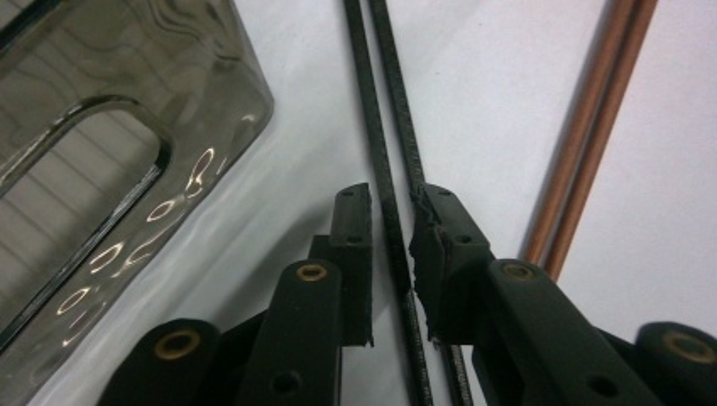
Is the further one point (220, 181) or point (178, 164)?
point (220, 181)

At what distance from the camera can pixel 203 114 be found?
0.302 ft

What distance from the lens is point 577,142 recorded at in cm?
12.6

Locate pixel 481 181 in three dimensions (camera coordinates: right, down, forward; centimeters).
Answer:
(4.1, -0.7, 12.4)

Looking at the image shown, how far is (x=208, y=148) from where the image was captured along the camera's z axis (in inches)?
4.06

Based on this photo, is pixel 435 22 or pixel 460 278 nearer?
pixel 460 278

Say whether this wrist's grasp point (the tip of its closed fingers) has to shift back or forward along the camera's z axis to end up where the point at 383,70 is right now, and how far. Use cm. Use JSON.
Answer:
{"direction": "forward", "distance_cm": 1.9}

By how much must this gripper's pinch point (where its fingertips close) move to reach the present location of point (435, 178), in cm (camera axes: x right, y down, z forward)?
(1.6, -1.6, 1.1)

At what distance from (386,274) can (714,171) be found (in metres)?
0.119

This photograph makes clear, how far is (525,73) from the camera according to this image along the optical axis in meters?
0.133

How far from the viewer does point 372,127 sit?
0.126 metres

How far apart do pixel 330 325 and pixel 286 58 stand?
0.346 feet

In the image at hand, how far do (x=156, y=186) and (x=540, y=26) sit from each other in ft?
0.465

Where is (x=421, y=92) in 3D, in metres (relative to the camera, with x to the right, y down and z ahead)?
(0.022, -0.040, 0.130)

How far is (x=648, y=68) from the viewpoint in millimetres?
134

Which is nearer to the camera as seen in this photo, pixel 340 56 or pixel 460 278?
pixel 460 278

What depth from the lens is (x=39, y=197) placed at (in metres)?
0.119

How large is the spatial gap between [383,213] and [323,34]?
70 mm

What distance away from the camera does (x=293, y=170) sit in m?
0.124

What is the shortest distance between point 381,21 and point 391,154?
5.1 centimetres

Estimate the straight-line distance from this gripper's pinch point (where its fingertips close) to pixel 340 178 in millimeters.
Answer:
24

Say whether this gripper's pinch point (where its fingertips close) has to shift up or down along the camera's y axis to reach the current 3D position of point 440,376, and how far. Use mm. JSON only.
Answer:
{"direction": "down", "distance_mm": 46}

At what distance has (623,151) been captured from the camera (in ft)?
0.416

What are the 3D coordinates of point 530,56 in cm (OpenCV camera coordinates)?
(6.3, -5.4, 13.4)

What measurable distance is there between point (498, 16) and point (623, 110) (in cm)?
5.7
